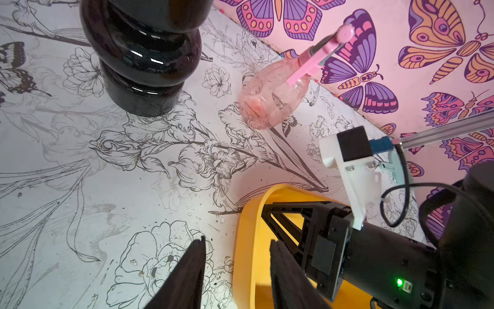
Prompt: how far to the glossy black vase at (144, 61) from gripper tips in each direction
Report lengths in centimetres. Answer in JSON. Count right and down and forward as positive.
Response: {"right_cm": -8.2, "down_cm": -8.6, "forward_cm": 10.6}

